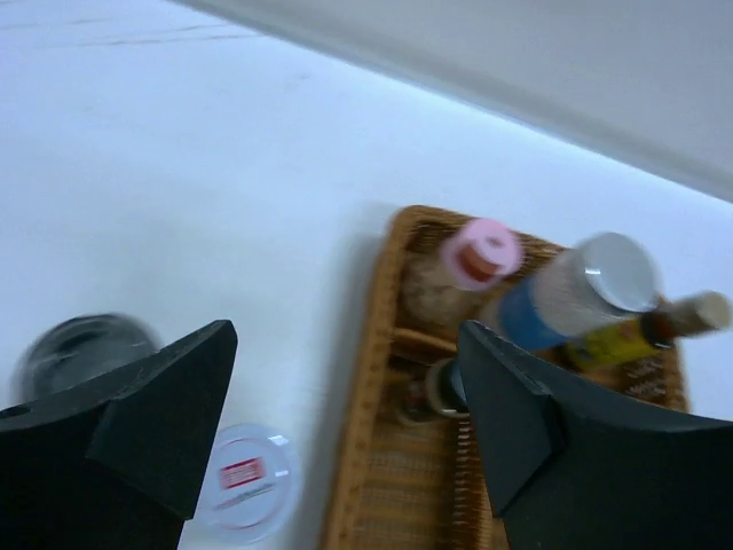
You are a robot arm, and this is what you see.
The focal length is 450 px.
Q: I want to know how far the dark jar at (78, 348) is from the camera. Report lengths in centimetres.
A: Roughly 20.9 centimetres.
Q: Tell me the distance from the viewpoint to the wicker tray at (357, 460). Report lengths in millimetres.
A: I'd estimate 294 millimetres.
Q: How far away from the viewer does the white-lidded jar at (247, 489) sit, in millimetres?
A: It's about 237 millimetres away.
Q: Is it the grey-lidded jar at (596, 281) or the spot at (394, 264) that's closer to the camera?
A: Closer: the grey-lidded jar at (596, 281)
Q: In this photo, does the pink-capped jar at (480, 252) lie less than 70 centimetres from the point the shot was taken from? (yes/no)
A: yes
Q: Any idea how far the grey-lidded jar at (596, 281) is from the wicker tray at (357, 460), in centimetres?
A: ~19.3 centimetres
